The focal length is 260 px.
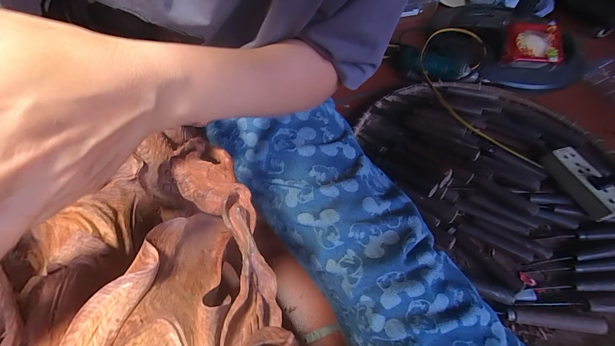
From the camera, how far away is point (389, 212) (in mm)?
283

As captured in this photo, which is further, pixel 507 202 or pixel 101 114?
pixel 507 202

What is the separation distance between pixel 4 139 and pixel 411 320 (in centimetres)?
31.4

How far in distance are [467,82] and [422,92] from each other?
0.108 metres

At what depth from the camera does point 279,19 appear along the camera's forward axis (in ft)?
0.722

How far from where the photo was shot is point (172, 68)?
15.7 cm

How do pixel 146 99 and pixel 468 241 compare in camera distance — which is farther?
pixel 468 241

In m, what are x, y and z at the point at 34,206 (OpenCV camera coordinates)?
(-0.122, 0.015, 0.117)

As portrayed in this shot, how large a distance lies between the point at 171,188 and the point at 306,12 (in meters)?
0.186

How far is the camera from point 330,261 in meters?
0.282

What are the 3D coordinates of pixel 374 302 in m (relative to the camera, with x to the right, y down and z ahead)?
(0.067, 0.129, 0.261)

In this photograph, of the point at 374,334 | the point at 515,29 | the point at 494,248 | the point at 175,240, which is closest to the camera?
the point at 175,240

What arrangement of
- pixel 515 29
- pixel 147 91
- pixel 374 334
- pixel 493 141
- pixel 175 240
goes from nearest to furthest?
pixel 147 91 < pixel 175 240 < pixel 374 334 < pixel 493 141 < pixel 515 29

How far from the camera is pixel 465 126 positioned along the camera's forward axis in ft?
1.633

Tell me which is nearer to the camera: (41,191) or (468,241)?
(41,191)

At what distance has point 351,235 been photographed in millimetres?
272

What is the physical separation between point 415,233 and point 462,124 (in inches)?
13.24

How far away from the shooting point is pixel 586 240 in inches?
16.03

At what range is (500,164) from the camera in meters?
0.459

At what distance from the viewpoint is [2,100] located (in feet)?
0.338

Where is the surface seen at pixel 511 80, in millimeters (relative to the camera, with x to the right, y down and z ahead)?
(462, -211, 593)

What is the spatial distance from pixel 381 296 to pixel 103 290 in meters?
0.224

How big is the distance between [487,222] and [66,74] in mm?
505
